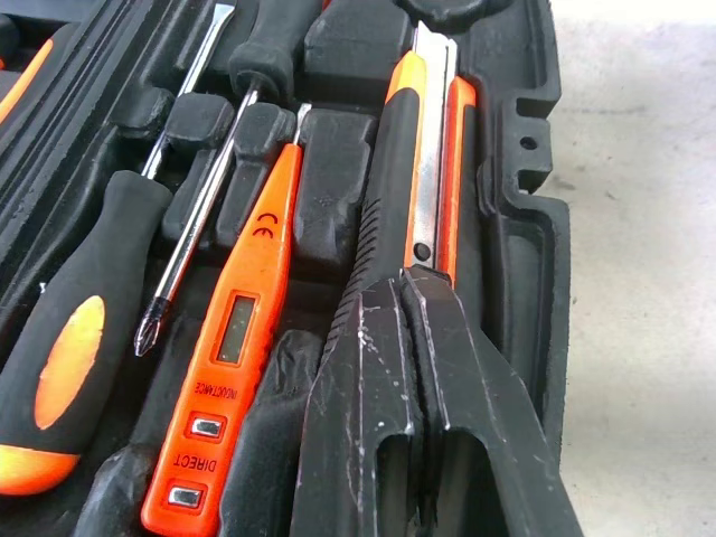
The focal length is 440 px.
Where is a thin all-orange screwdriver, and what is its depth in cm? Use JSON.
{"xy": [229, 348], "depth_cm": 10.7}
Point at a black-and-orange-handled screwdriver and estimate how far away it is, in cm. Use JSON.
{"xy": [67, 348], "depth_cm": 10.5}
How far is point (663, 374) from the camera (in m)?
0.119
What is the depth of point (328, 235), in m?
0.122
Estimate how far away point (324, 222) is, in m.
0.122
